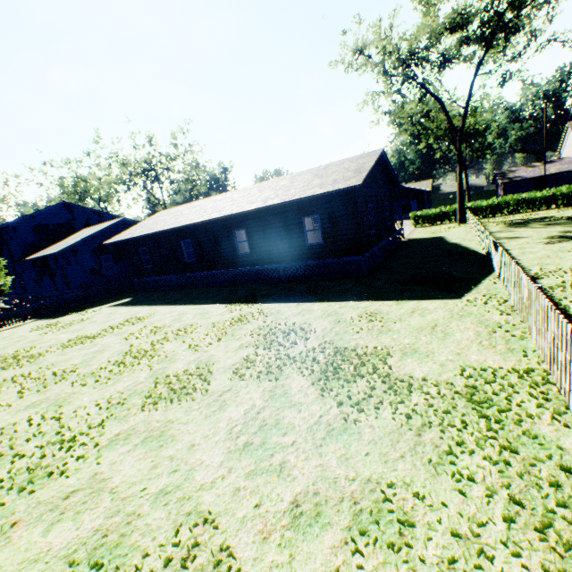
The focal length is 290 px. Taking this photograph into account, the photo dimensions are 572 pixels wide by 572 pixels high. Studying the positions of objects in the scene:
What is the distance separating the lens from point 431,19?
23.8m

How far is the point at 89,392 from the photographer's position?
7.63 metres

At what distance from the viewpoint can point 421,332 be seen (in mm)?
7559

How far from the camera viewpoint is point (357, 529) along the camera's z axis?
3105 millimetres

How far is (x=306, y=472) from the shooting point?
400 centimetres

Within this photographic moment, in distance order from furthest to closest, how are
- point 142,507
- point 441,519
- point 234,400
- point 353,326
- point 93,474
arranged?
point 353,326
point 234,400
point 93,474
point 142,507
point 441,519

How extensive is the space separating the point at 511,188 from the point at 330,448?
6343 centimetres

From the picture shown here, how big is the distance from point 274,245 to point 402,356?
38.8 feet

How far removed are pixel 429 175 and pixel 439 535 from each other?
290ft

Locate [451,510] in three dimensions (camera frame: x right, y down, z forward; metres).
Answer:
(1.84, 2.50, 3.18)

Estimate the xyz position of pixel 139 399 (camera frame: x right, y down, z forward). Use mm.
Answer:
(-3467, 2703, 6785)

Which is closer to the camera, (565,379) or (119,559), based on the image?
(119,559)

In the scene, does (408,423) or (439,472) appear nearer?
(439,472)

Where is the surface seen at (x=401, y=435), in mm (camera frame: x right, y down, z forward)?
(1750, 2263, 4324)

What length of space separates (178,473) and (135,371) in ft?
16.2

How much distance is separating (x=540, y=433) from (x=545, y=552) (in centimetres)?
172

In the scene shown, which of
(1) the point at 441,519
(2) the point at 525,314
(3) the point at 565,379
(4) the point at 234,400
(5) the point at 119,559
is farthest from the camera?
(2) the point at 525,314

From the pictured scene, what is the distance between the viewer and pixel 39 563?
3.44 m

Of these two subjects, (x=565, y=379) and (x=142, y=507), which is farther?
(x=565, y=379)

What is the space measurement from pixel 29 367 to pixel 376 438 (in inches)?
492

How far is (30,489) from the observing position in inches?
182

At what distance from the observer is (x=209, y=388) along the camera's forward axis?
265 inches

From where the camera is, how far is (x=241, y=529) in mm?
3396
